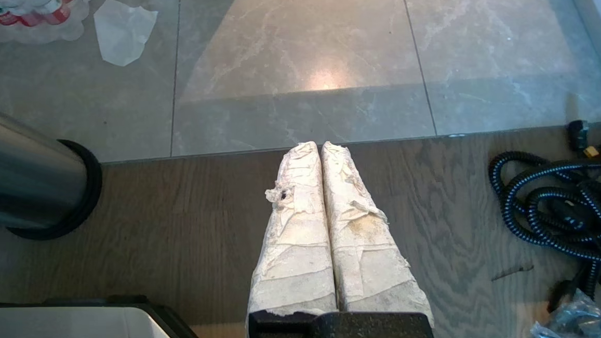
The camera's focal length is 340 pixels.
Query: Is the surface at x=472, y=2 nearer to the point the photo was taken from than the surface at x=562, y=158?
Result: no
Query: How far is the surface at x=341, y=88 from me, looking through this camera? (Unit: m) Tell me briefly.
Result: 0.821 m.
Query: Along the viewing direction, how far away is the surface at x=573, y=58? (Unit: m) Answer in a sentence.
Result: The camera is 0.839 m from the surface at x=573, y=58.
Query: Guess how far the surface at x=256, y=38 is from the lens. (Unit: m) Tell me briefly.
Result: Approximately 0.877 m.
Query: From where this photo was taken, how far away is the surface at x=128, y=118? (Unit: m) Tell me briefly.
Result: Maybe 0.803 m.
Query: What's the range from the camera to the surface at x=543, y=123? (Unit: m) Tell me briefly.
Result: About 0.780 m.
